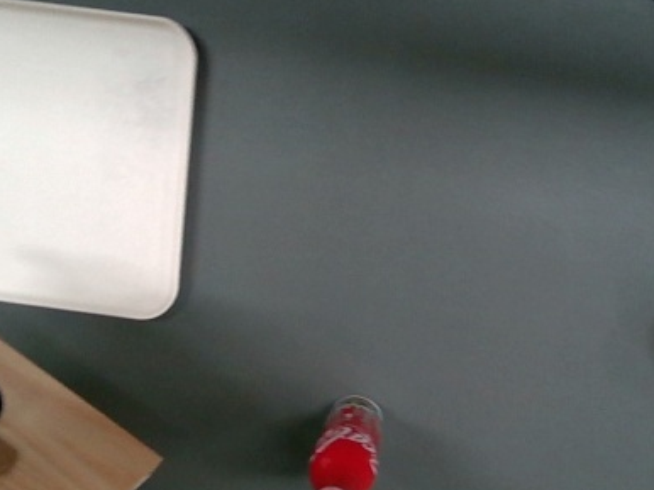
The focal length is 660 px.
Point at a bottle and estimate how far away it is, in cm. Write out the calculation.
Position in the image: (343, 465)
Endpoints: (308, 465), (376, 470)
Apparent size = √((376 - 308)² + (470 - 465)²) = 68 px
True size ≈ 5.2 cm
Distance = focal length · true size / apparent size = 660 · 5.2 / 68 = 50.5 cm
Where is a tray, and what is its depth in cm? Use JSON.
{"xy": [17, 133], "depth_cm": 59.0}
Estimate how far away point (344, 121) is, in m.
0.584
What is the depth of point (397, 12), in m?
0.570
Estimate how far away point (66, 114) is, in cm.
58.7
